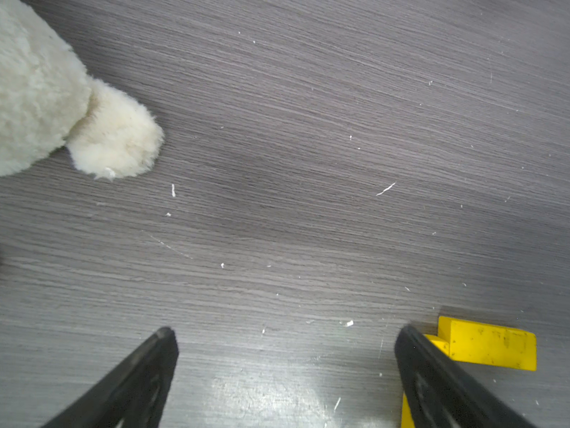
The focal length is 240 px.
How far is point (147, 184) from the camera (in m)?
0.187
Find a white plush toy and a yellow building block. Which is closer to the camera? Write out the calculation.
White plush toy: pixel (20, 101), depth ≈ 12.0 cm
Yellow building block: pixel (481, 344), depth ≈ 20.4 cm
Compare the depths: 12.0 < 20.4
Closer: white plush toy
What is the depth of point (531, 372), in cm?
22.6
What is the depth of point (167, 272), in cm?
18.0
